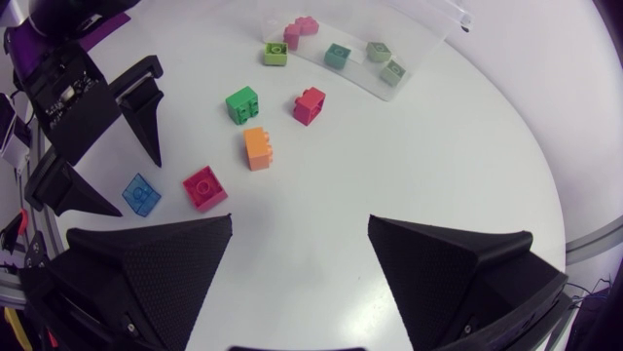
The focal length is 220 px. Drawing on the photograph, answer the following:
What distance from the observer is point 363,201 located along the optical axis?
0.747 feet

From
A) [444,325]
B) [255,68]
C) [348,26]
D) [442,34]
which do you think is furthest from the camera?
[255,68]

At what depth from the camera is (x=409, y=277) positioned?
66 millimetres

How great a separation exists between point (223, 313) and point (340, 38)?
332 millimetres

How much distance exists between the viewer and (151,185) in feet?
0.670

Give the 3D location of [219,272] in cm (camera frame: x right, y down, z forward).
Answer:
(-7.8, 10.1, 18.0)

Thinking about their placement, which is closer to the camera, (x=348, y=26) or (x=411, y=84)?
(x=348, y=26)

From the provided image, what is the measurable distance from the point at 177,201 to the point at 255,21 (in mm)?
345

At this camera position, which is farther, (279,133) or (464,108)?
(464,108)

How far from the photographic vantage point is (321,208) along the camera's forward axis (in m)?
0.219

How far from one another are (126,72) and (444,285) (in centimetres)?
22.4

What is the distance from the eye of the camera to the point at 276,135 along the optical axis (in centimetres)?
24.9

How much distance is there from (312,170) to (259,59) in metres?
0.191

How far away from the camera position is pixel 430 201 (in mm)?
237

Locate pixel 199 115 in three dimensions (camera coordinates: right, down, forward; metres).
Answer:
(-0.128, -0.060, 0.249)

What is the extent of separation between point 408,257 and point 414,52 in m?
0.226

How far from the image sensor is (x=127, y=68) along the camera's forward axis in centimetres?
27.6

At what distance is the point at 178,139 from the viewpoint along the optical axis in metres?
0.232

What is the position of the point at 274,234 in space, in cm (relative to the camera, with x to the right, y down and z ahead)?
(-2.6, 6.7, 20.3)

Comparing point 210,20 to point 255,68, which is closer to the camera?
point 255,68

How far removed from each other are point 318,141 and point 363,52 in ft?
0.424

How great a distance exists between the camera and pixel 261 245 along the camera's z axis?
19.7cm

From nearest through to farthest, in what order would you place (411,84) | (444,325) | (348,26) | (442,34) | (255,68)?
(444,325) < (442,34) < (348,26) < (255,68) < (411,84)
